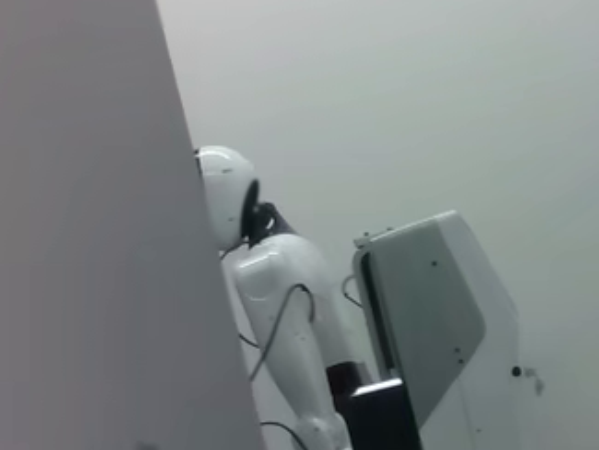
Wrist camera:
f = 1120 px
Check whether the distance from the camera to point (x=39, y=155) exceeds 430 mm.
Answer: yes
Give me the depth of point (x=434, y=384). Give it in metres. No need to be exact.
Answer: 2.08 m
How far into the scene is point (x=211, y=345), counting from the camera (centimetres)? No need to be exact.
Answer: 115 cm
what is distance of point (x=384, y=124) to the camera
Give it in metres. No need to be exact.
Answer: 2.71 m
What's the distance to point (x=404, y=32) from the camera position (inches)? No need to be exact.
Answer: 106 in
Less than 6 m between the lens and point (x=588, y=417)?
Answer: yes
